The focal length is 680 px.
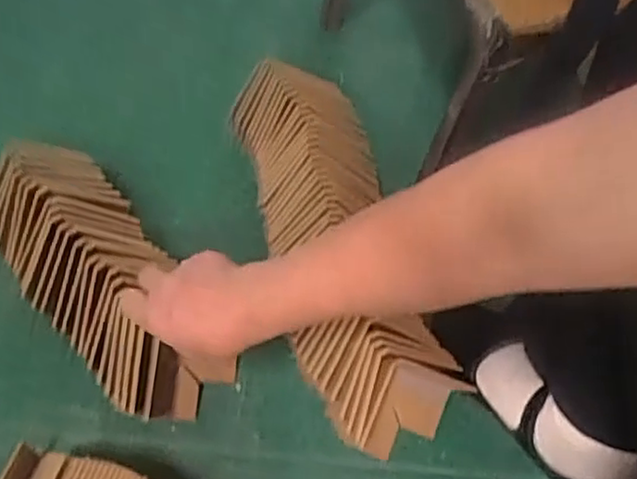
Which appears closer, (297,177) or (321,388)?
(321,388)

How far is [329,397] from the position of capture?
0.573 metres

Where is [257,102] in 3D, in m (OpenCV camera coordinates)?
(-0.064, -0.144, 0.722)

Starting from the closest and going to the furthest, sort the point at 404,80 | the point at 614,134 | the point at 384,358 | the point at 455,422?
the point at 614,134, the point at 384,358, the point at 455,422, the point at 404,80

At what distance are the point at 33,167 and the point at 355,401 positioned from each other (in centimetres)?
37.3

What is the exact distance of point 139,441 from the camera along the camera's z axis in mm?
598

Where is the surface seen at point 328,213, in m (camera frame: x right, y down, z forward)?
(0.009, -0.024, 0.635)

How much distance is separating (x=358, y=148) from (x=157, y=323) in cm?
29.7

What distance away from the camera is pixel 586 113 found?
12.99 inches

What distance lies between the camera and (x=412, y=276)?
1.252 ft

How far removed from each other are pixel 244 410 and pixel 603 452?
0.998ft

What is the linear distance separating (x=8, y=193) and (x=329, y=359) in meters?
0.333

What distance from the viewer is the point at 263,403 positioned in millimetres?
636

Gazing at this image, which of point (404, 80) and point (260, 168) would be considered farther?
point (404, 80)

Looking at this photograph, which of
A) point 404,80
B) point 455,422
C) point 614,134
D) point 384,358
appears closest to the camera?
point 614,134

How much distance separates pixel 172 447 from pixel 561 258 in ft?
1.307

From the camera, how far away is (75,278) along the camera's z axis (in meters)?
0.600

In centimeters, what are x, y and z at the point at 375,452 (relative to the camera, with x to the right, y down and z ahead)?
(5.1, 19.0, 61.0)

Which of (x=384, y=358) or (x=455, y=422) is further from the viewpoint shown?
(x=455, y=422)

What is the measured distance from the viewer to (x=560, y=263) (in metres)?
0.341

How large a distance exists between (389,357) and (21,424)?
33.4cm

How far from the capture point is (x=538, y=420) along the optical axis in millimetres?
557

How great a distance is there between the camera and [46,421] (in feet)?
1.994
